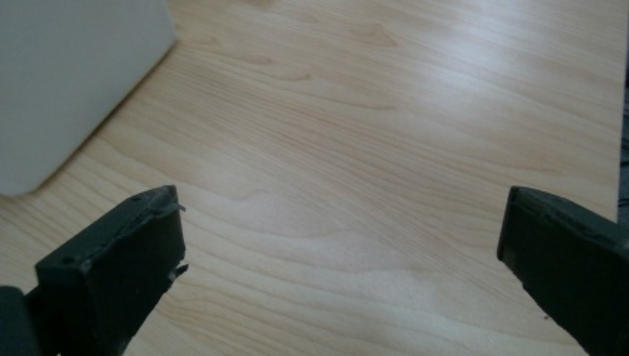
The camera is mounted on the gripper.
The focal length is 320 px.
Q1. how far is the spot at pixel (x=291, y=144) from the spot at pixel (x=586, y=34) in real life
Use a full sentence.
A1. Between the spot at pixel (x=586, y=34) and the spot at pixel (x=291, y=144), the distance is 10.4 in.

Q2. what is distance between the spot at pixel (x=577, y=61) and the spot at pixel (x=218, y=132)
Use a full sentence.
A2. Between the spot at pixel (x=577, y=61) and the spot at pixel (x=218, y=132), the distance is 10.9 in.

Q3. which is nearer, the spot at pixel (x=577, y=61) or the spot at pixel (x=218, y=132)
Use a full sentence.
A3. Looking at the spot at pixel (x=577, y=61) and the spot at pixel (x=218, y=132), what sits nearer the lens is the spot at pixel (x=218, y=132).

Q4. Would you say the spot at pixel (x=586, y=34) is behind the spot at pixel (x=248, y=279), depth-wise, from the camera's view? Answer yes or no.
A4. Yes.

